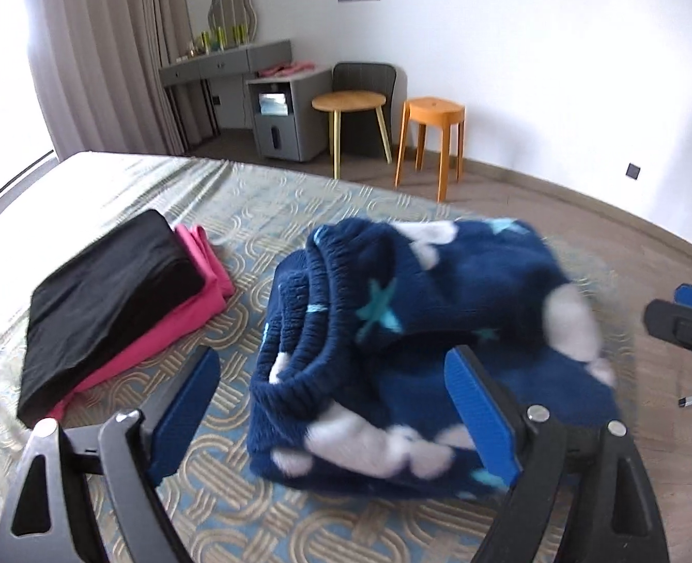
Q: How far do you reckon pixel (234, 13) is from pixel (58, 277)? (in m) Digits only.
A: 2.25
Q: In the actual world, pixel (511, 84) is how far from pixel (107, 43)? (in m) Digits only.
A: 2.58
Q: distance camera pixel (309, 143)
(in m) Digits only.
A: 1.81
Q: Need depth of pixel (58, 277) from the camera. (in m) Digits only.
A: 0.35
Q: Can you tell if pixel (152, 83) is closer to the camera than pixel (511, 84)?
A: No.
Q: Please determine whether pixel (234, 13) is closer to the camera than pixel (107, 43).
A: No.
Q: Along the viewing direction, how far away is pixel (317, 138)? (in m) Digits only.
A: 1.85
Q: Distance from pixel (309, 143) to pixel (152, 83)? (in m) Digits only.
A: 1.38
